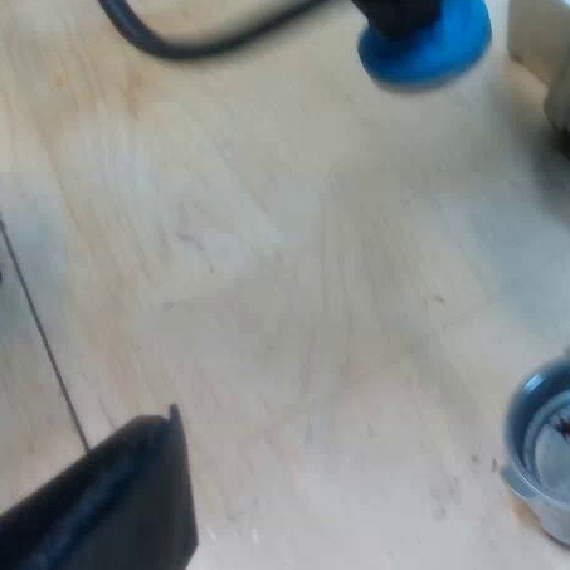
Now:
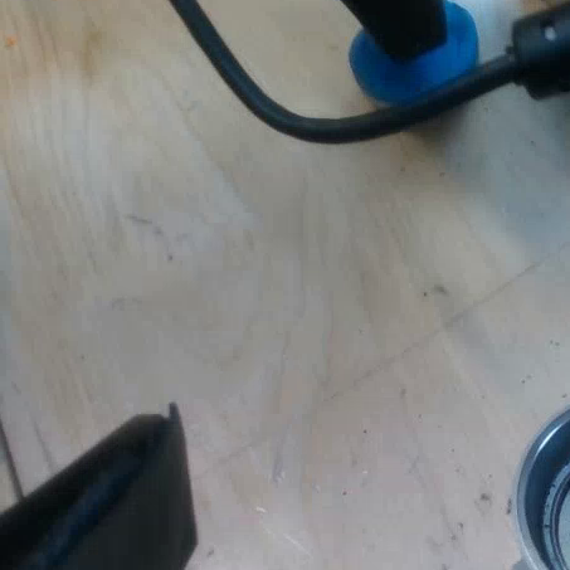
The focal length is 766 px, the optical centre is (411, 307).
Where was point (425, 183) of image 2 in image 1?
[426, 213]
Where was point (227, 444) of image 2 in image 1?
[265, 419]
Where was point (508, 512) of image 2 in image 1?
[493, 469]
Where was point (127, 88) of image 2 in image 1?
[168, 126]
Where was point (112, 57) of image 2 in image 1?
[154, 98]
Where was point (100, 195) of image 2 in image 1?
[148, 215]
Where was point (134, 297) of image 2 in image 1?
[181, 300]
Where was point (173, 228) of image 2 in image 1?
[213, 244]
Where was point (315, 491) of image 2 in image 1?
[339, 455]
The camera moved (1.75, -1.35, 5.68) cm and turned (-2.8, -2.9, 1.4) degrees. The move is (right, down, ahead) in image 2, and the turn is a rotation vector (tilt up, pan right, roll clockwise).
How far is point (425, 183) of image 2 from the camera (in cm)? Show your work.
Same point in image 1: (426, 213)
Lens distortion: small
Corrected for the turn = (426, 213) rotated by (2.8, 2.9, -1.4) degrees = (462, 174)
Parallax in x = 462 - 425 = 37 px
Pixels from centre = 462 - 411 = 51 px
Depth = (focal length · move right - pixels from centre · move ahead) / parallax = (766 · 1.75 - 51 · 5.68) / 37 = (1340.5 - 289.68) / 37 = 1050.82 / 37 = 28.4 cm
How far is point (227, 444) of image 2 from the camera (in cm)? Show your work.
Same point in image 1: (265, 419)
Lens distortion: small
Corrected for the turn = (265, 419) rotated by (2.8, 2.9, -1.4) degrees = (308, 383)
Parallax in x = 308 - 227 = 81 px
Pixels from centre = 308 - 411 = -103 px
Depth = (focal length · move right - pixels from centre · move ahead) / parallax = (766 · 1.75 - (-103) · 5.68) / 81 = (1340.5 - (-585.04)) / 81 = 1925.54 / 81 = 23.8 cm
